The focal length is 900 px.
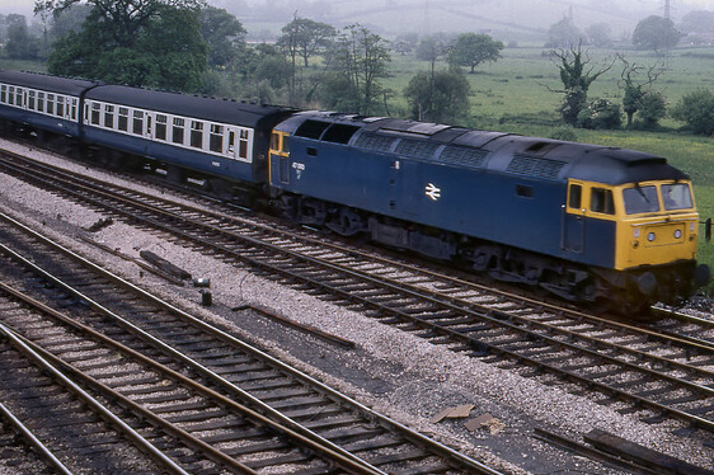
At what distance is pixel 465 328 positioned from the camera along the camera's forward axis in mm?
16863

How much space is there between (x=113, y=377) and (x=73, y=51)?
169 ft

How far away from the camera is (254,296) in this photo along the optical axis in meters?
19.2

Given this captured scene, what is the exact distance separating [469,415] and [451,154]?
8995 mm

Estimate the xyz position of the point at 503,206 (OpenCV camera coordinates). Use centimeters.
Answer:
(314, -67, 1925)

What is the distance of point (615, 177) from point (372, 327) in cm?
538

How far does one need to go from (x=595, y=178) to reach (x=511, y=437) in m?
6.72

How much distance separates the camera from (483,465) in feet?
36.5

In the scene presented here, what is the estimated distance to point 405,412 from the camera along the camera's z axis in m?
13.1

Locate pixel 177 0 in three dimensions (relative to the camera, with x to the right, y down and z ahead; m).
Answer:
(-12.63, -16.65, 62.79)

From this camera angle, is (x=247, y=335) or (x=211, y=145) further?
(x=211, y=145)

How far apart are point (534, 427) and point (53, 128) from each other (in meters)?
33.6

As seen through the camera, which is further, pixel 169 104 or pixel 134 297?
pixel 169 104

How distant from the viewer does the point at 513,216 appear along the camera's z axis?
1904 centimetres

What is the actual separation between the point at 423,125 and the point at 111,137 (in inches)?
706

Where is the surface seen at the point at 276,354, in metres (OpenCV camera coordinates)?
(-1.38, 2.00, 15.51)

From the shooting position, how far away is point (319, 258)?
22552 mm

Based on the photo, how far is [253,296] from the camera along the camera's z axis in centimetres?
1923

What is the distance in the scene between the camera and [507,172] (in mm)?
19142

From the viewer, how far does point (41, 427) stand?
12.5 m

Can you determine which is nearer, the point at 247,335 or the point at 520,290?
the point at 247,335

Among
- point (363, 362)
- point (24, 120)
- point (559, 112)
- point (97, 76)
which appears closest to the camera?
point (363, 362)

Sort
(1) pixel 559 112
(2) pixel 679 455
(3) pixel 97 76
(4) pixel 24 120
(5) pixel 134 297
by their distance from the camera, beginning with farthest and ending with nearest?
(1) pixel 559 112
(3) pixel 97 76
(4) pixel 24 120
(5) pixel 134 297
(2) pixel 679 455
